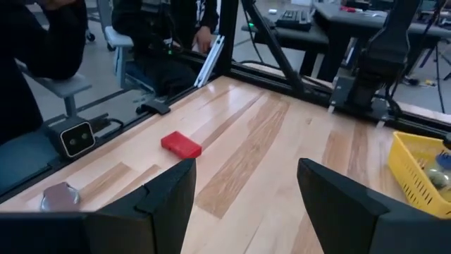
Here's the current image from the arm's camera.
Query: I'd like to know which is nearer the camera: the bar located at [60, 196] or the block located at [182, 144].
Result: bar
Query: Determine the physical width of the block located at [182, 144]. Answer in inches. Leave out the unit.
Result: 1.4
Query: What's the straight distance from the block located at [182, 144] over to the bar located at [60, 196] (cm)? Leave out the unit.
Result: 17.1
